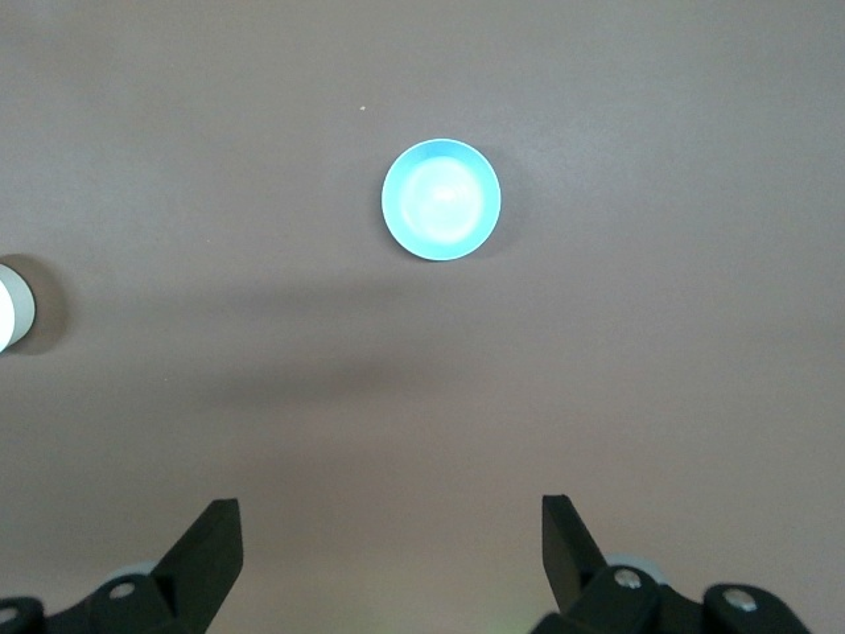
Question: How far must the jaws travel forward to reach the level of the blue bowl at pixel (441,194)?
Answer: 40.5 cm ahead.

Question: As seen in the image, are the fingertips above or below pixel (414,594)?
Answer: In the image, the fingertips are above pixel (414,594).

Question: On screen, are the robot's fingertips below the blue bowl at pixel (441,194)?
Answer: Yes.

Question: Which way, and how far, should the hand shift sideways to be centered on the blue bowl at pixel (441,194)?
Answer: My estimate is 3.2 cm to the right.

